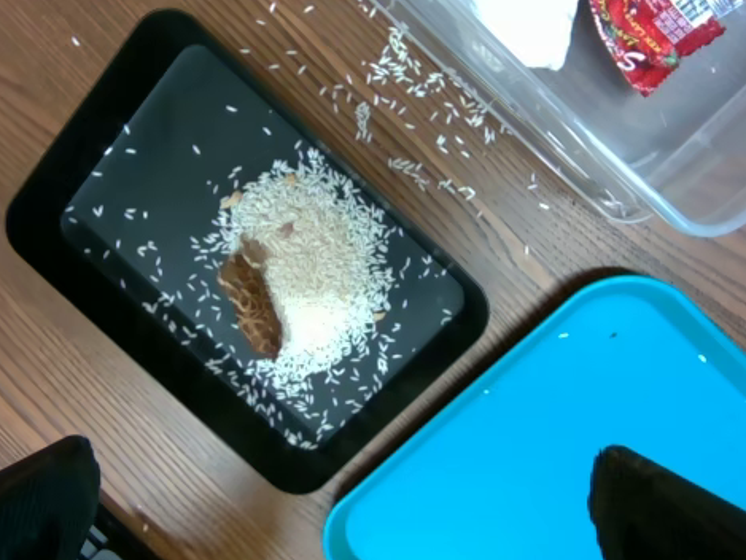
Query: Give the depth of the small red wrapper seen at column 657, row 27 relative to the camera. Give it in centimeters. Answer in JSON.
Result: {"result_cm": 27.8}
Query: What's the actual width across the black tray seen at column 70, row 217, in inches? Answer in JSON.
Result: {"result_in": 7.5}
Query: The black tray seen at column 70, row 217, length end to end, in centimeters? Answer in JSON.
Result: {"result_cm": 27.5}
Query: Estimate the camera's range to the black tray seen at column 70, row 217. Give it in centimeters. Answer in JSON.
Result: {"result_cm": 35.7}
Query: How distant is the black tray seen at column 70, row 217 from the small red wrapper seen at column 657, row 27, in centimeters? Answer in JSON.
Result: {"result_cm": 38.0}
